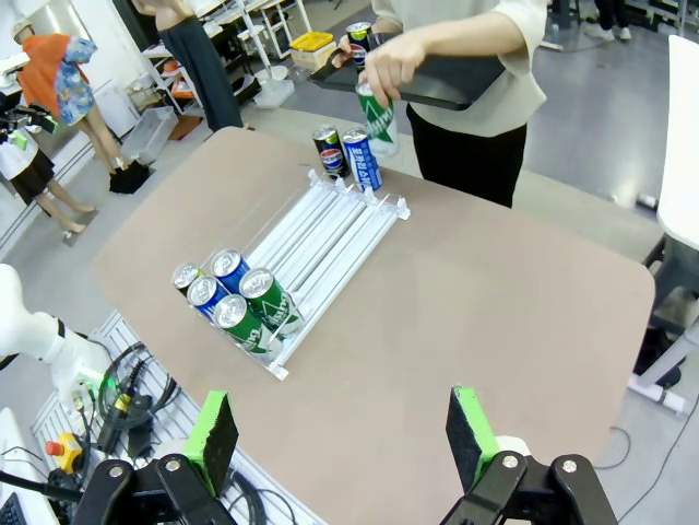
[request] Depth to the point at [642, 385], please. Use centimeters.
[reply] It's roughly 114.1 cm from the lens.
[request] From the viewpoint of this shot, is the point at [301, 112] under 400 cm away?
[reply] yes
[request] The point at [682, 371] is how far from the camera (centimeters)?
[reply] Roughly 114.3 cm.
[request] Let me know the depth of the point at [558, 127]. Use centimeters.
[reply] 202.6 cm or so.
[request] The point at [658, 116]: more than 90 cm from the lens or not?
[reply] yes
